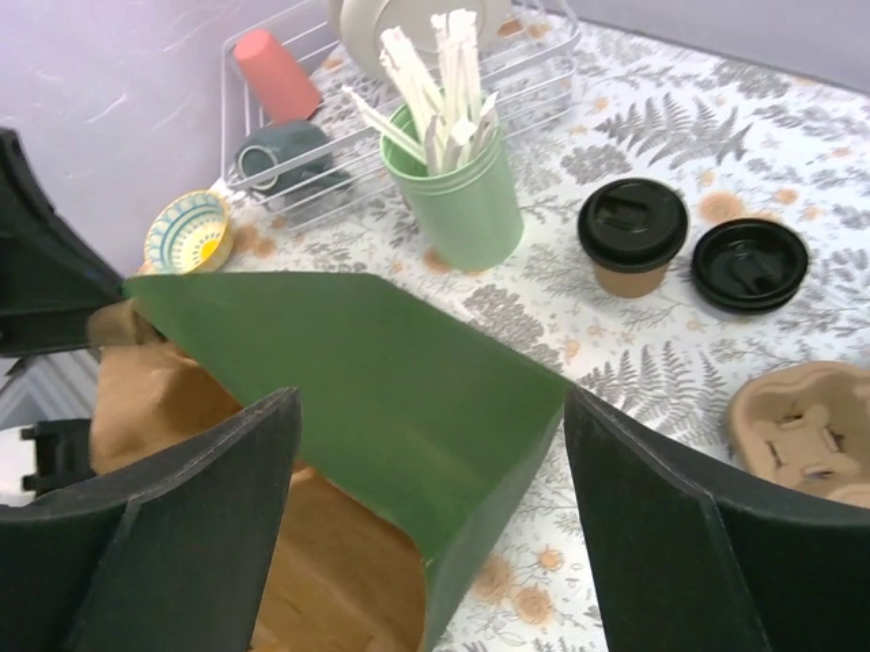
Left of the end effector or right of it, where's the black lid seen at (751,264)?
right
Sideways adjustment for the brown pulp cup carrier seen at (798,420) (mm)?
287 millimeters right
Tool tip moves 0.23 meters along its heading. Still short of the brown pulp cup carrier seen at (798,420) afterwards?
no
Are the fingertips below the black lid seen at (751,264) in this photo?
yes
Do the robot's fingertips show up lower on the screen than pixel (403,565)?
no
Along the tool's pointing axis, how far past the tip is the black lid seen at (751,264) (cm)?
around 27.0 centimeters
